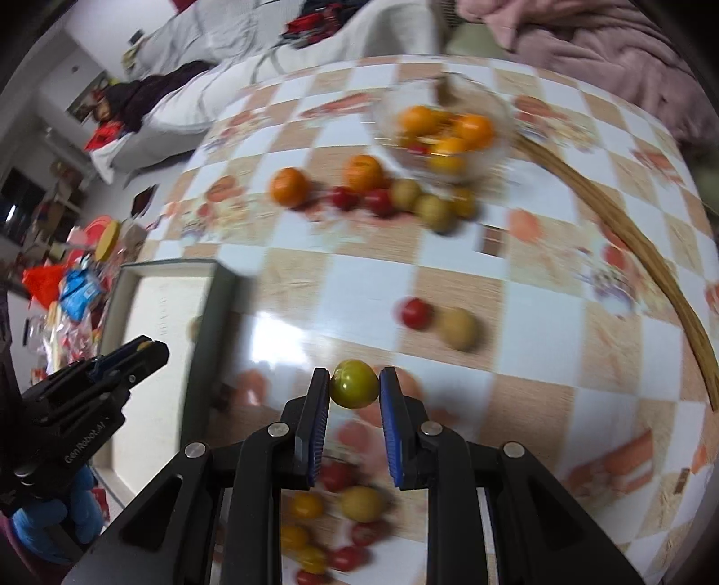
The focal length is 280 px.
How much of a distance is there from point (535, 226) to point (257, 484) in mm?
228

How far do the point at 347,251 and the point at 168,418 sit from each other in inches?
9.18

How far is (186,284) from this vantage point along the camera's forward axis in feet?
0.836

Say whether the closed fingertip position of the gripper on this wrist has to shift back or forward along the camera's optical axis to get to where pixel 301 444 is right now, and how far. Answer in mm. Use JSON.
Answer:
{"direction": "back", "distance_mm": 58}

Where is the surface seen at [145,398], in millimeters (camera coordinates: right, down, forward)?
(-227, 100, 228)

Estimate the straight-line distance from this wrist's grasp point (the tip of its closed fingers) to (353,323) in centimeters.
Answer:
6.9

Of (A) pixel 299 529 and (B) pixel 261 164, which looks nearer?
(A) pixel 299 529

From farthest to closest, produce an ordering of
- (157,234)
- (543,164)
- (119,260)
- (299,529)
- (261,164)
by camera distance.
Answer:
1. (119,260)
2. (157,234)
3. (261,164)
4. (543,164)
5. (299,529)

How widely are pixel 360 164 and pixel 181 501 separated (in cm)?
22.7

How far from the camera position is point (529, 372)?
14.8cm

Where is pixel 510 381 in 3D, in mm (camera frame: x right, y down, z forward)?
(100, 47, 151)

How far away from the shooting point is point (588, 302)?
0.145 meters

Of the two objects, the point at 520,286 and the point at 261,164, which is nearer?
the point at 520,286

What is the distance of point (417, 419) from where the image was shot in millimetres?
84

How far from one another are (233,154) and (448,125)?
28.0 centimetres

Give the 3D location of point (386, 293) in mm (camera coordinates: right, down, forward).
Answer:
(23, -10, 193)

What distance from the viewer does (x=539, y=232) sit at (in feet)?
0.560

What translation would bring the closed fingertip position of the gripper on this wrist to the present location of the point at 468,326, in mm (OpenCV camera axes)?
(67, -25, 24)

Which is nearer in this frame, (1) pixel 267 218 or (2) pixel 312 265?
(2) pixel 312 265

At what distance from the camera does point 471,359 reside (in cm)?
16.3

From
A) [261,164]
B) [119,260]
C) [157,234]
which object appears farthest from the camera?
[119,260]

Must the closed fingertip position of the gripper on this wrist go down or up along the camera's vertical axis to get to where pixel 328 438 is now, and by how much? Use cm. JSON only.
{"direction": "down", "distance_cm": 5.3}

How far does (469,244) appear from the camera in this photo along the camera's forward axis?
0.185 meters

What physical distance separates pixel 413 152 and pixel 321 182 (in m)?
0.103

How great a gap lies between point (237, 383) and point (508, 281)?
0.219 meters

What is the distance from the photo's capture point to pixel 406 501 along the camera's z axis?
0.478 feet

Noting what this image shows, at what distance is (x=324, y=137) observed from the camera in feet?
0.872
